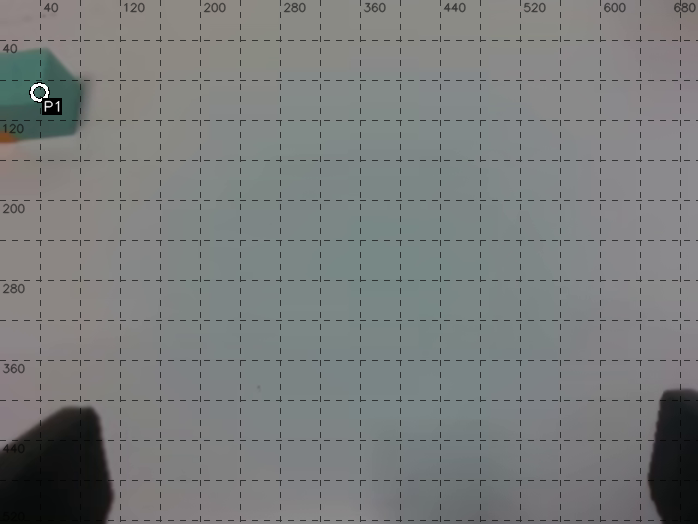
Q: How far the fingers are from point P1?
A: 39.3 cm
